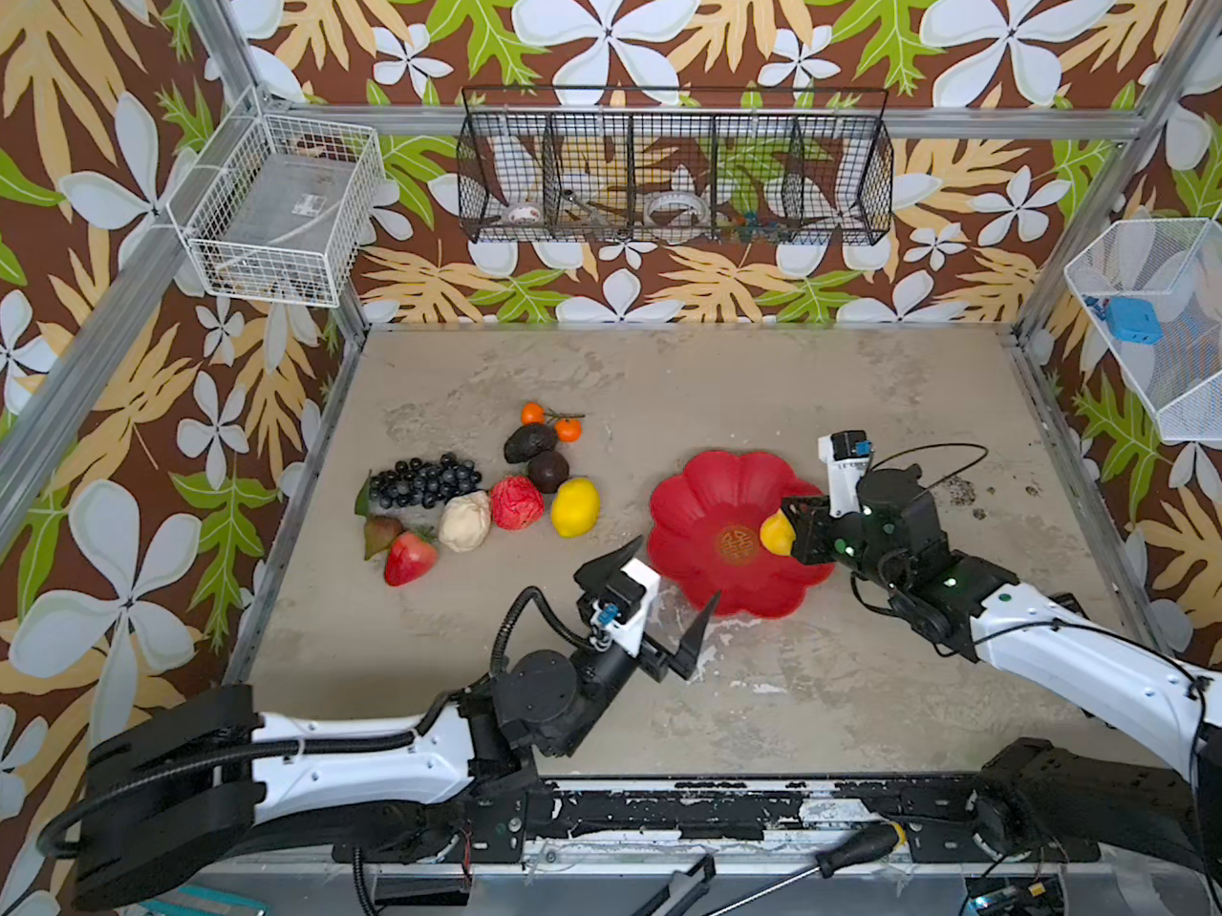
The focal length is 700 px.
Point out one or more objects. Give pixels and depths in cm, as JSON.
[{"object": "black grape bunch", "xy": [412, 482], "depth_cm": 97.4}, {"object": "black handled screwdriver", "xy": [866, 844], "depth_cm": 72.6}, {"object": "orange tangerine pair", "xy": [568, 427], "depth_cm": 105.8}, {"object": "white wire basket", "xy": [280, 208], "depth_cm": 86.9}, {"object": "black base rail", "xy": [932, 818], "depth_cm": 76.3}, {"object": "black wire basket", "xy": [816, 161], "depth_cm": 98.1}]
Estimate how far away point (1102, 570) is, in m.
0.966
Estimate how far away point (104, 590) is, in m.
0.694
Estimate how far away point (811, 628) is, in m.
0.899
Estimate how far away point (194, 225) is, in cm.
77.0
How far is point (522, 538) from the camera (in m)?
0.964
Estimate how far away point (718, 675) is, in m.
0.861
